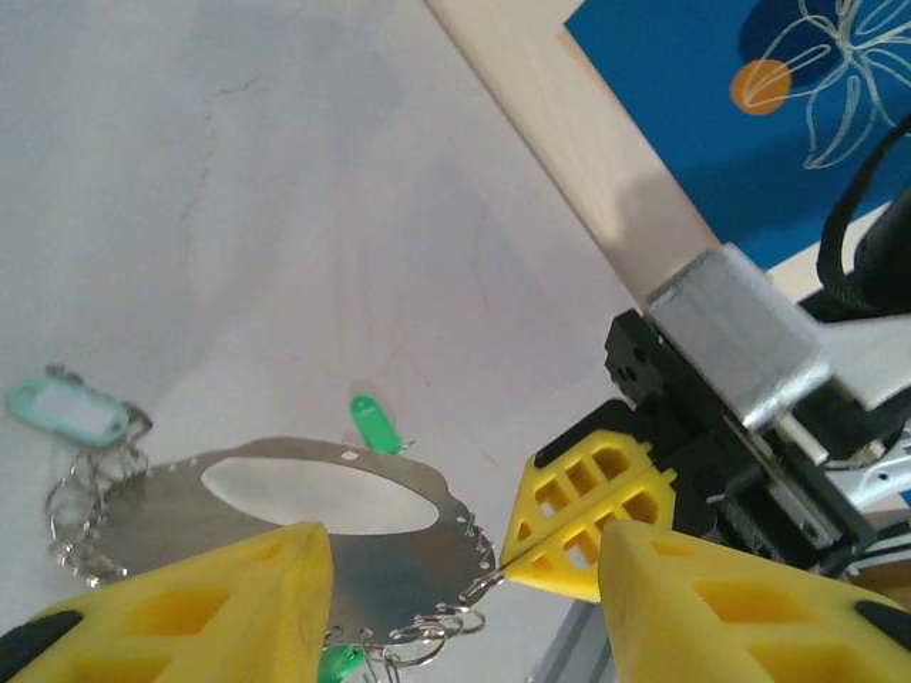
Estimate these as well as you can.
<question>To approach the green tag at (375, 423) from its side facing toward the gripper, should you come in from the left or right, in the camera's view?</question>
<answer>right</answer>
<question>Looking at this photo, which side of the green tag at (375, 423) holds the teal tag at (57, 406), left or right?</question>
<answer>left</answer>
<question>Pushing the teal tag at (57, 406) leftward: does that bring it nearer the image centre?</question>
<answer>no</answer>
